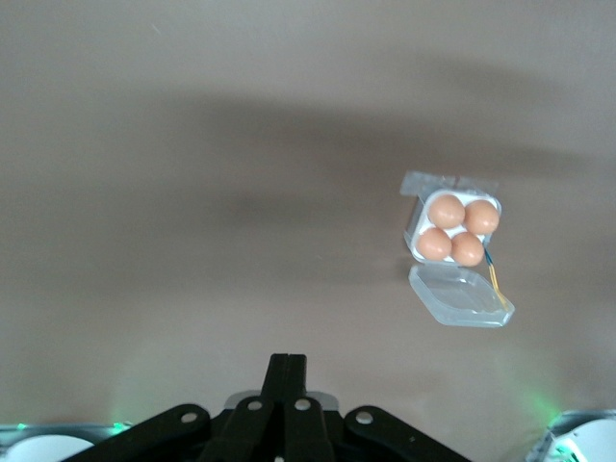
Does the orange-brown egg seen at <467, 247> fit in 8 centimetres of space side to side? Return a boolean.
true
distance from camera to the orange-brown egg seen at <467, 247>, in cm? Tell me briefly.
The camera is separated from the orange-brown egg seen at <467, 247> by 46.5 centimetres.
